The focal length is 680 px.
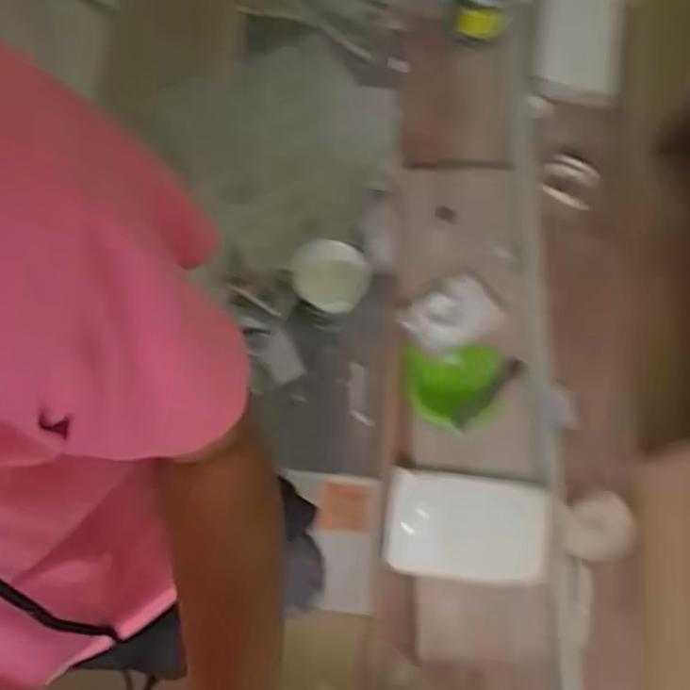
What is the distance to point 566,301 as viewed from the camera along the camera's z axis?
196.3 centimetres

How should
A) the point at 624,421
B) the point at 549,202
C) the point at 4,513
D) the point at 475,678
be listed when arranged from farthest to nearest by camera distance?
1. the point at 549,202
2. the point at 624,421
3. the point at 475,678
4. the point at 4,513

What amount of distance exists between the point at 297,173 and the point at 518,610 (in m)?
1.259

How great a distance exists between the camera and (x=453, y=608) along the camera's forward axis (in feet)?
5.312

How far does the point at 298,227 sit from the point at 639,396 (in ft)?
3.371

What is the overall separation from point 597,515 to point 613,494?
0.066m

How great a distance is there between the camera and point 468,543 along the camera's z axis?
5.438ft

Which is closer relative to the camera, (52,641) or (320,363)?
(52,641)

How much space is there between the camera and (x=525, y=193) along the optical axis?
1.964 meters

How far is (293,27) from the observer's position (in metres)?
2.244

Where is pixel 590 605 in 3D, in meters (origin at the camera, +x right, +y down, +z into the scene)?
(0.611, 0.649, 1.697)

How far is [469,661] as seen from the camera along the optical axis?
1574 millimetres

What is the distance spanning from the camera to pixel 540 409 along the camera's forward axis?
1.804 m

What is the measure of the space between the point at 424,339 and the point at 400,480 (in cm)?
38.0

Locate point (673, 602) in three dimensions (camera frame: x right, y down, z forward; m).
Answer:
(0.794, 0.623, 1.647)

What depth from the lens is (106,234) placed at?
0.736ft

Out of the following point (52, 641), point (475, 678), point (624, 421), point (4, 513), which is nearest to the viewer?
point (4, 513)

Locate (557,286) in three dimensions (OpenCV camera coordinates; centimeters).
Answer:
(61.7, -17.1, 197.9)

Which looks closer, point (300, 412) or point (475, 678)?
point (475, 678)

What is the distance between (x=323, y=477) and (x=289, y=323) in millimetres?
418

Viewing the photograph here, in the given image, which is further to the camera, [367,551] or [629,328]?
[629,328]

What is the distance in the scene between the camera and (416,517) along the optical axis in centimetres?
169.6

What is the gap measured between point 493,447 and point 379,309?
47.5 cm
